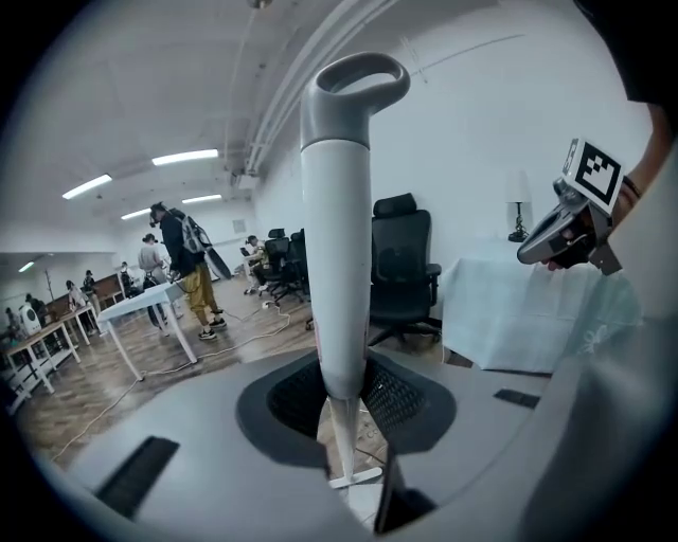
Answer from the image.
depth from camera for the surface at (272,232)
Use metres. about 2.680m
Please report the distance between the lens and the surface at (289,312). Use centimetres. about 206.6cm
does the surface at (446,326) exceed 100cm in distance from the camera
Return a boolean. false
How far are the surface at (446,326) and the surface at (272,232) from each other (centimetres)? about 282.7cm
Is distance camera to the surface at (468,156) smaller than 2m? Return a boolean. true
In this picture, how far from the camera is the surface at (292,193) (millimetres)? about 2783mm
